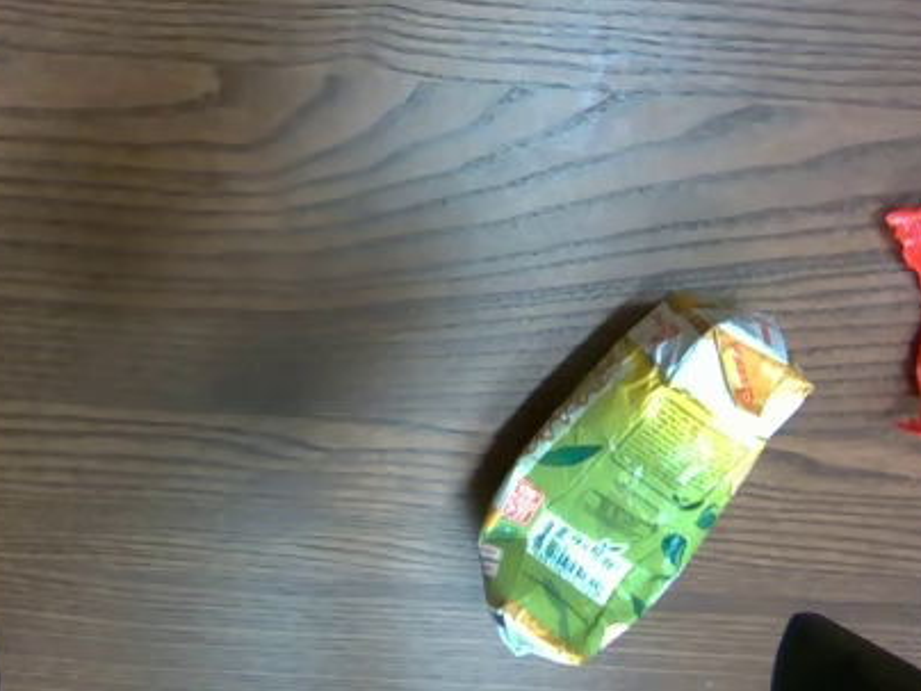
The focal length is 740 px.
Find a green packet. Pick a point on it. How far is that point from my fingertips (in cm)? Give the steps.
Where the fingertips would meet: pixel (365, 654), depth ≈ 9.5 cm
Green packet: pixel (630, 470), depth ≈ 24.5 cm
Forward = object depth - fingertip depth = 24.5 - 9.5 = 15.0 cm
Right of the fingertips ≈ 8.6 cm
Down from the fingertips ≈ -0.8 cm
Distance = sqrt(forward^2 + right^2 + down^2) = sqrt(15.0^2 + 8.6^2 + (-0.8)^2) = 17.3 cm
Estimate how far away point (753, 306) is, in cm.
27.3
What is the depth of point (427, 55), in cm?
24.4
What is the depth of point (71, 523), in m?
0.30
